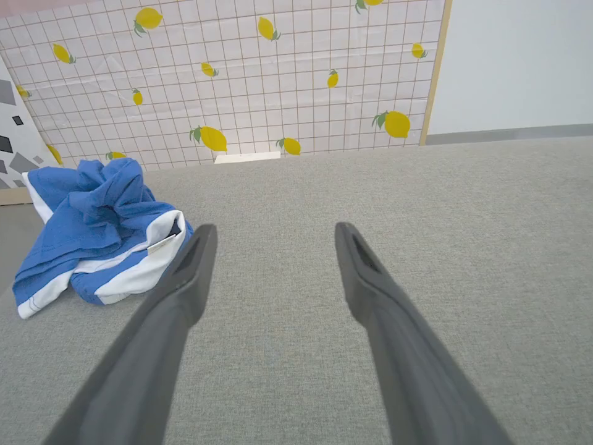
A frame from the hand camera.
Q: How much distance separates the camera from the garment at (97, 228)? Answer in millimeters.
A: Roughly 283 millimeters
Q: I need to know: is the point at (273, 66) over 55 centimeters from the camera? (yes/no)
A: Yes
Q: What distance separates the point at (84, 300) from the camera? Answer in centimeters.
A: Roughly 27.4 centimeters
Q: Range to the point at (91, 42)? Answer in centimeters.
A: Roughly 74.3 centimeters
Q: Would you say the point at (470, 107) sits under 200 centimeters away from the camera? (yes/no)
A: Yes
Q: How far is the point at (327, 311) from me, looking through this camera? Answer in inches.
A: Roughly 10.0 inches
